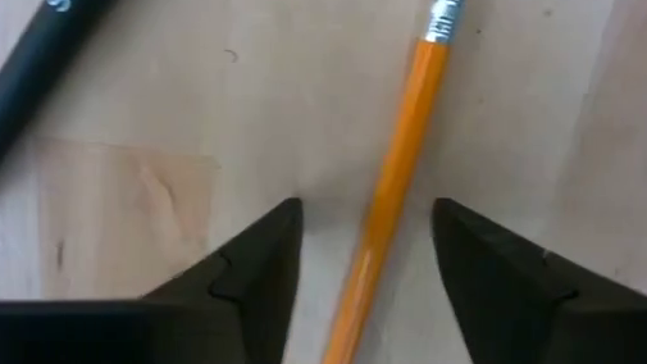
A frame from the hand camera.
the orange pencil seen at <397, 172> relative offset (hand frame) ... 0.6 cm to the right; 1.6 cm up; 0.7 cm back
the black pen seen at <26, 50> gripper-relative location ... 7.2 cm to the left; 4.5 cm up; 1.2 cm back
